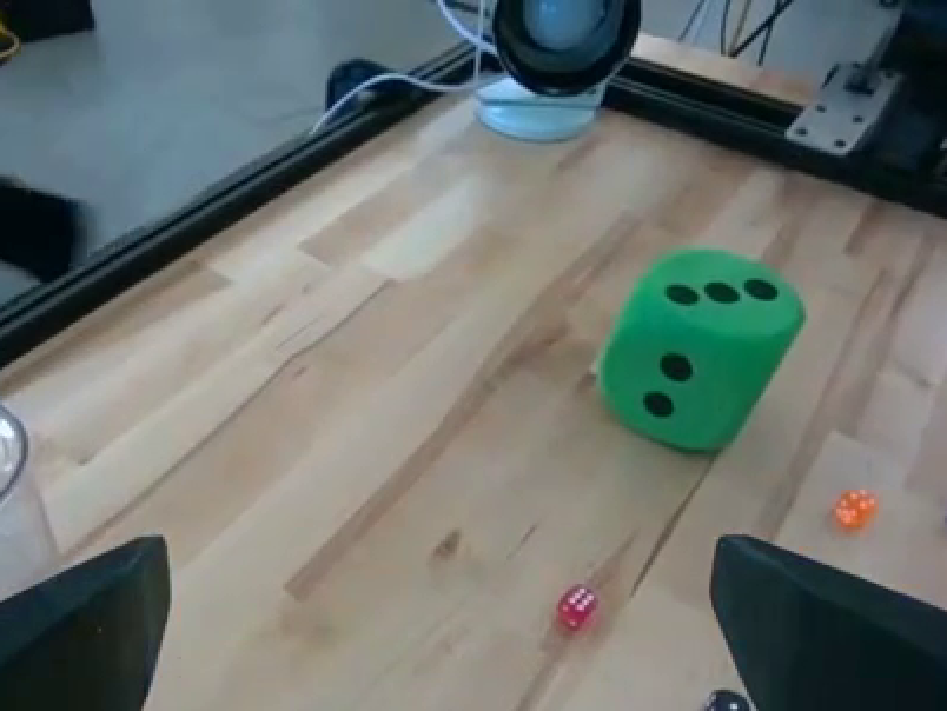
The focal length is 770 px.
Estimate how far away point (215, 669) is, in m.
0.33
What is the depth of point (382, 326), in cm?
48.1
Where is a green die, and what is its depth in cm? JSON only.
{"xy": [712, 316], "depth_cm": 37.0}
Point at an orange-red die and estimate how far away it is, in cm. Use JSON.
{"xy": [853, 509], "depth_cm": 38.2}
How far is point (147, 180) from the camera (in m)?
2.43
